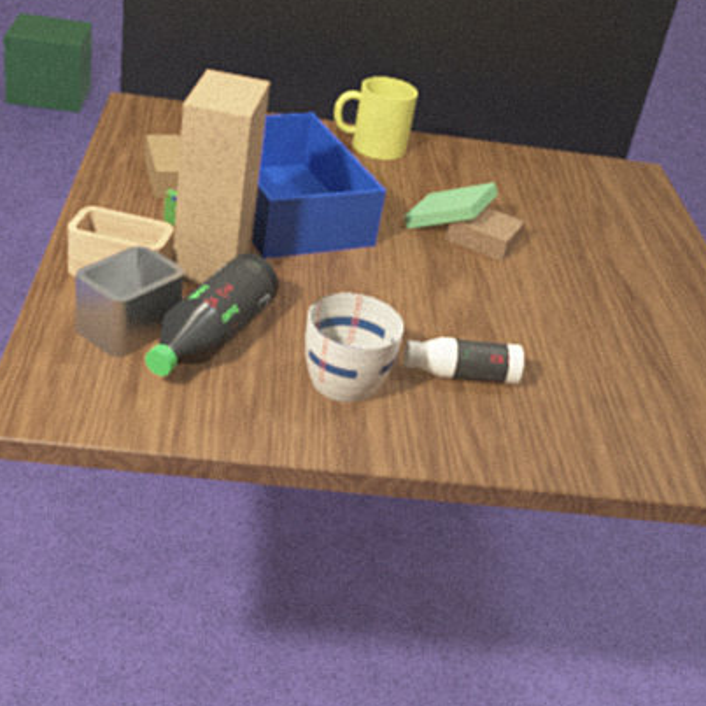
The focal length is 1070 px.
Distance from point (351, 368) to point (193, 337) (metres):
0.170
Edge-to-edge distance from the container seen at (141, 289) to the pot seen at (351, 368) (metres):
0.151
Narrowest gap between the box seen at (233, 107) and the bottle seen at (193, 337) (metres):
0.007
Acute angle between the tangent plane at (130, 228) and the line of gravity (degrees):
1
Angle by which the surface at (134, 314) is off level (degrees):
90
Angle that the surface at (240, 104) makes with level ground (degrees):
0
